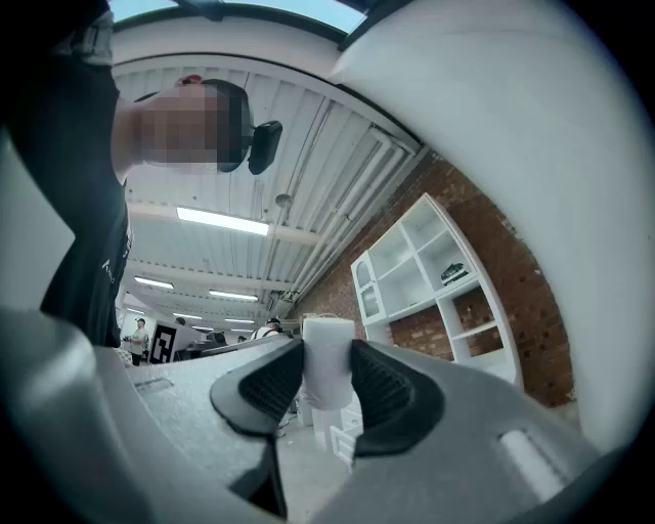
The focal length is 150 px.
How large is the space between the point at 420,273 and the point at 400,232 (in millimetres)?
385

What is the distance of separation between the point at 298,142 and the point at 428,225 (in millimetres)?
1515

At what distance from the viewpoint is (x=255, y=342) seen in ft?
0.503

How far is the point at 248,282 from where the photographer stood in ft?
12.060

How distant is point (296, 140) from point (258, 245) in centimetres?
192.6

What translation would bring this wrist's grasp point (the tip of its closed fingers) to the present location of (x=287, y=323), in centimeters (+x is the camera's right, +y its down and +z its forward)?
(-120.1, 166.3, 393.2)

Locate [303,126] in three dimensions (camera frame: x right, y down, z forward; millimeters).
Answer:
(-272, -1350, 1243)

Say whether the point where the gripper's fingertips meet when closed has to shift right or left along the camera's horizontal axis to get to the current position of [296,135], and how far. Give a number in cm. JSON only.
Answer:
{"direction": "left", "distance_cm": 34.7}

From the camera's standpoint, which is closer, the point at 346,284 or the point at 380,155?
the point at 380,155

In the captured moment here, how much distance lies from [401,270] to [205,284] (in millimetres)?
4303

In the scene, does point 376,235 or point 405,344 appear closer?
point 405,344

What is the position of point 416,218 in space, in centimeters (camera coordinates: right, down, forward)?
(67.6, -34.5, 111.9)

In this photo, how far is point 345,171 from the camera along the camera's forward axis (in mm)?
1747

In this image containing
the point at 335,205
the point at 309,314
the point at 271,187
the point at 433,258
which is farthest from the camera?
the point at 309,314

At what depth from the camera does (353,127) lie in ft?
4.269

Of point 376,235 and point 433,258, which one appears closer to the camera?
point 433,258

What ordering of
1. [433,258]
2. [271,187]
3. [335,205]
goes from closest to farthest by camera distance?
[433,258] → [271,187] → [335,205]

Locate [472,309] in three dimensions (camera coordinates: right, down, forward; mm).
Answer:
(958, 323, 810)

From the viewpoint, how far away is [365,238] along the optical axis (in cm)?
203.4

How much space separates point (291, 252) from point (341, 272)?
1157 millimetres

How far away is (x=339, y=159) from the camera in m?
1.602

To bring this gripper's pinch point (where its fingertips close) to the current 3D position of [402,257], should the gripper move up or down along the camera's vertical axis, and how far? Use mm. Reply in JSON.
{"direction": "up", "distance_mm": 96}

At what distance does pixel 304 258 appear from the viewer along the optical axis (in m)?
3.267

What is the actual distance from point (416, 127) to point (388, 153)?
1.366ft

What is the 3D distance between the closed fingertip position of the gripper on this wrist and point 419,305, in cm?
104.1

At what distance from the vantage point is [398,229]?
4.050 ft

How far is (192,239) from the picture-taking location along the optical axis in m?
2.287
